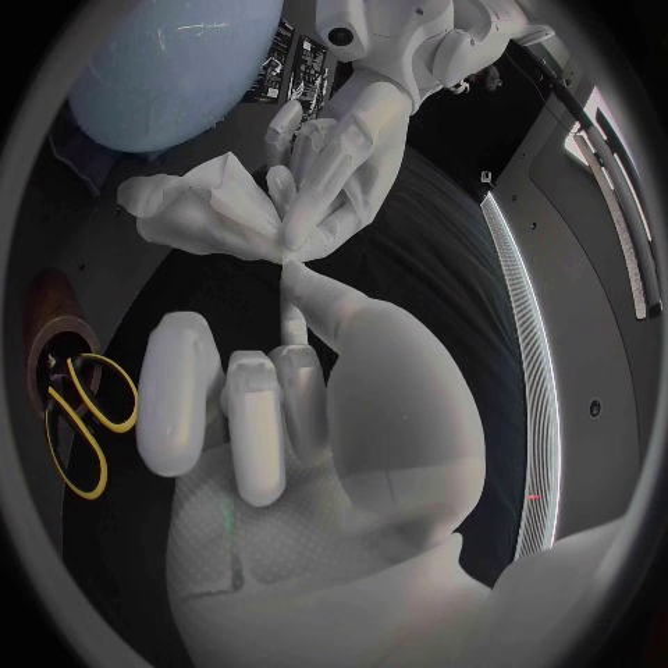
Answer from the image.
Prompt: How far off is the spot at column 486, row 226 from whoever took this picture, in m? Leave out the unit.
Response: 1.51

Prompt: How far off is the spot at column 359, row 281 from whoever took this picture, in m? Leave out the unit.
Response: 0.70

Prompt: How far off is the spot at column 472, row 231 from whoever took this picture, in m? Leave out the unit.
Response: 1.27

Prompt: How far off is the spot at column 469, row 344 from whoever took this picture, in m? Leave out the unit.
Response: 0.76

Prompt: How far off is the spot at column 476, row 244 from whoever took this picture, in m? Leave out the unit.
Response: 1.20

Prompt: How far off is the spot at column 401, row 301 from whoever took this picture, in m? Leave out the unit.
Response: 0.72

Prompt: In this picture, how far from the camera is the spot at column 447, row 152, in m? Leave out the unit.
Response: 1.61

